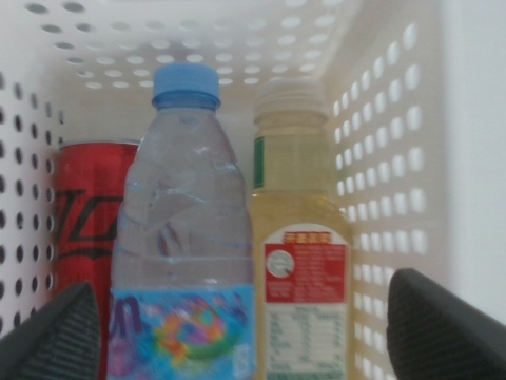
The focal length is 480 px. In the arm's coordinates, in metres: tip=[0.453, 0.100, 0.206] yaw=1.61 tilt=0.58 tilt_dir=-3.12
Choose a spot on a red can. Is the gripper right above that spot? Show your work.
Red can: pixel (95, 162)
Going straight down, the gripper lands at: (245, 297)
Offset right in the picture ≈ -0.076 m
Offset up in the picture ≈ 0.073 m
Picture right, in the arm's axes = (cos(yaw), sin(yaw)) = (cos(1.61), sin(1.61)) = (-0.039, 0.999)
Picture up, in the arm's axes = (-sin(yaw), cos(yaw)) = (-0.999, -0.039)
Move = offset right × picture right + offset up × picture up = -0.076 × (-0.039, 0.999) + 0.073 × (-0.999, -0.039) = (-0.070, -0.079) m
New position = tip + move = (0.453, 0.100) + (-0.070, -0.079) = (0.383, 0.021) m
Length of the move = √((-0.070)² + (-0.079)²) = 0.106 m
Lined up (within 0.02 m)? 0.106 ≥ 0.02, so no
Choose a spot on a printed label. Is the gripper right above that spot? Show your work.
Printed label: pixel (181, 330)
Going straight down, the gripper lands at: (245, 297)
Offset right in the picture ≈ -0.026 m
Offset up in the picture ≈ -0.012 m
Picture right, in the arm's axes = (cos(yaw), sin(yaw)) = (cos(1.61), sin(1.61)) = (-0.039, 0.999)
Picture up, in the arm's axes = (-sin(yaw), cos(yaw)) = (-0.999, -0.039)
Move = offset right × picture right + offset up × picture up = -0.026 × (-0.039, 0.999) + (-0.012) × (-0.999, -0.039) = (0.013, -0.026) m
New position = tip + move = (0.453, 0.100) + (0.013, -0.026) = (0.466, 0.074) m
Length of the move = √(0.013² + (-0.026)²) = 0.029 m
Lined up (within 0.02 m)? 0.029 ≥ 0.02, so no
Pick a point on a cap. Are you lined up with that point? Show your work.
Cap: pixel (296, 94)
Going straight down, the gripper lands at: (245, 297)
Offset right in the picture ≈ 0.034 m
Offset up in the picture ≈ 0.105 m
Picture right, in the arm's axes = (cos(yaw), sin(yaw)) = (cos(1.61), sin(1.61)) = (-0.039, 0.999)
Picture up, in the arm's axes = (-sin(yaw), cos(yaw)) = (-0.999, -0.039)
Move = offset right × picture right + offset up × picture up = 0.034 × (-0.039, 0.999) + 0.105 × (-0.999, -0.039) = (-0.106, 0.030) m
New position = tip + move = (0.453, 0.100) + (-0.106, 0.030) = (0.347, 0.130) m
Length of the move = √((-0.106)² + 0.030²) = 0.110 m
Lined up (within 0.02 m)? 0.110 ≥ 0.02, so no
